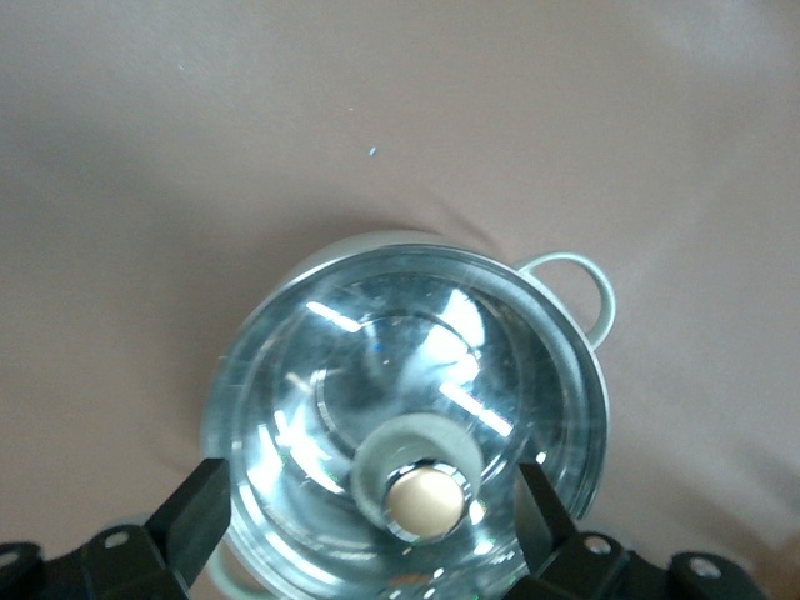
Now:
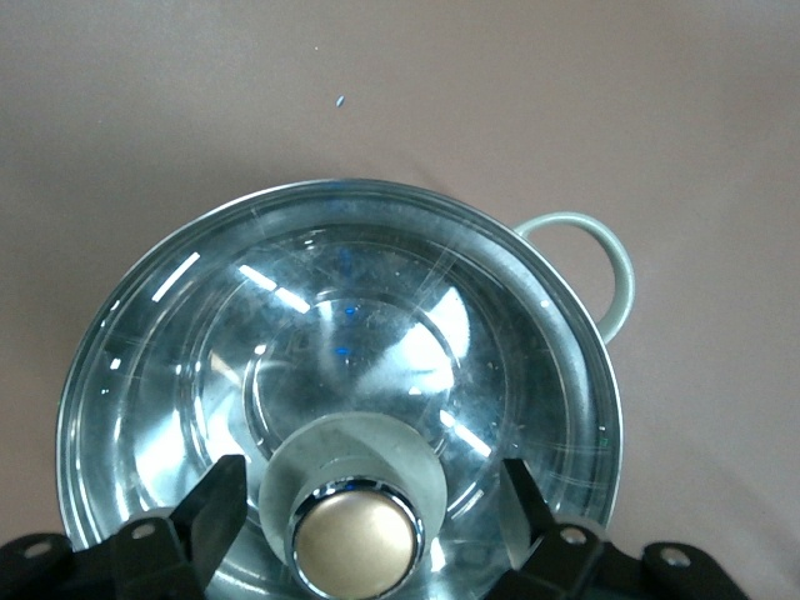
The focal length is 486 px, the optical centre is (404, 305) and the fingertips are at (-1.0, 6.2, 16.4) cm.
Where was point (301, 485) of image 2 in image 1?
[383, 467]
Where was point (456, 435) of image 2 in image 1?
[486, 424]
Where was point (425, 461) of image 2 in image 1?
[467, 445]
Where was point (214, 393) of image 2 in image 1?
[291, 399]
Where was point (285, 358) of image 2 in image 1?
[342, 367]
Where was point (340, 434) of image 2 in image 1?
[407, 429]
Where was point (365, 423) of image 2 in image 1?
[423, 420]
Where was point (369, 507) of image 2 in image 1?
[432, 479]
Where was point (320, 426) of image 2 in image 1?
[392, 426]
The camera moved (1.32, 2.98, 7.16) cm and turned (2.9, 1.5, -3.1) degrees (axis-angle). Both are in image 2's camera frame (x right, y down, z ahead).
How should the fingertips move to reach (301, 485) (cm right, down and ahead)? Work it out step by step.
Match in image 1: (383, 467)
Lens distortion: small
With the camera's turn undone = (383, 467) rotated by (-2.9, -1.5, 3.1) degrees = (360, 493)
Parallax in x = 360 - 301 = 59 px
Pixels from centre = 360 - 404 = -44 px
Depth = (focal length · move right - pixels from centre · move ahead) / parallax = (486 · 1.32 - (-44) · 7.16) / 59 = (641.52 - (-315.04)) / 59 = 956.56 / 59 = 16.2 cm
Right of the camera = (x - centre x) · depth / focal length = (301 - 404) · 16.2 / 486 = -3.4 cm
Down from the camera = (y - centre y) · depth / focal length = (485 - 305) · 16.2 / 486 = 6.0 cm
From the fingertips = (right, down, depth) - fingertips = (-3.4, 6.0, 16.2) - (-1.0, 6.2, 16.4) = (-2.4, -0.2, -0.2) cm
Between the fingers? maybe
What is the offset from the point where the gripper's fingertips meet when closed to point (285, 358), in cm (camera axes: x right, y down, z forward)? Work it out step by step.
Match in image 1: (342, 367)
Lens distortion: small
With the camera's turn undone = (342, 367) rotated by (-2.9, -1.5, 3.1) degrees = (325, 389)
Parallax in x = 325 - 285 = 40 px
Pixels from centre = 325 - 404 = -79 px
Depth = (focal length · move right - pixels from centre · move ahead) / parallax = (486 · 1.32 - (-79) · 7.16) / 40 = (641.52 - (-565.64)) / 40 = 1207.16 / 40 = 30.2 cm
Right of the camera = (x - centre x) · depth / focal length = (285 - 404) · 30.2 / 486 = -7.4 cm
Down from the camera = (y - centre y) · depth / focal length = (358 - 305) · 30.2 / 486 = 3.3 cm
From the fingertips = (right, down, depth) - fingertips = (-7.4, 3.3, 30.2) - (-1.0, 6.2, 16.4) = (-6.4, -2.9, 13.8) cm
Between the fingers? no
